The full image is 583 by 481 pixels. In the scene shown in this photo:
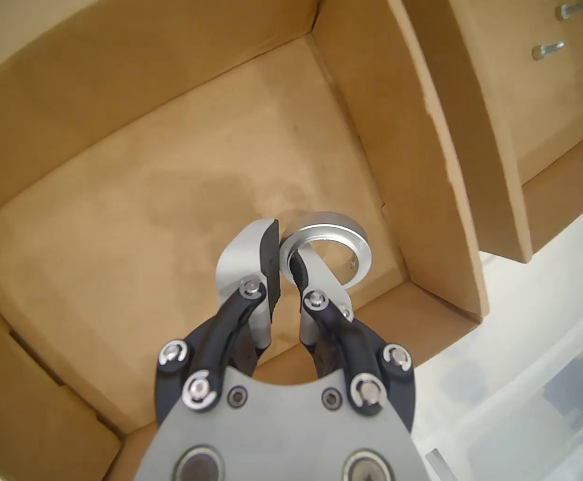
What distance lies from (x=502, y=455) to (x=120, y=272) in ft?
1.801

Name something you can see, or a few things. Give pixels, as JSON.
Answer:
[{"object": "silver metal ring", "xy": [325, 255]}]

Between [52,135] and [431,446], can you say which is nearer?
[52,135]

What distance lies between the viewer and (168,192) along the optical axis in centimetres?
14.2

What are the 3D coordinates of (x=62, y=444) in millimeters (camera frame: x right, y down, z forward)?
(-165, 148, 131)

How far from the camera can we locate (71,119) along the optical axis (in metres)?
0.104

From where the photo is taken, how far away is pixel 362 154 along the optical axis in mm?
162

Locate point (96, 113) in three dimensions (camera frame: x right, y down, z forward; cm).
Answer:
(-10.6, -6.9, 11.0)

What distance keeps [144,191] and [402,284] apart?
21.2 cm

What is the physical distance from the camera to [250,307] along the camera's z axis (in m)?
0.079

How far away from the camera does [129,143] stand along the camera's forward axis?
13.2cm

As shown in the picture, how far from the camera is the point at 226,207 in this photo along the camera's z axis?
15.2 cm

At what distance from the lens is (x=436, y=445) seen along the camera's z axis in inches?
10.70

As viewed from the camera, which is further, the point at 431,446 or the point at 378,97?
the point at 431,446

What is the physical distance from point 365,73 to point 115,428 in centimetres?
32.4

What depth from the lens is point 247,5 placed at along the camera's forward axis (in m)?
0.101

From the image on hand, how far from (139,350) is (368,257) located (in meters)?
0.180

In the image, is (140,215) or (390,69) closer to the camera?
(390,69)
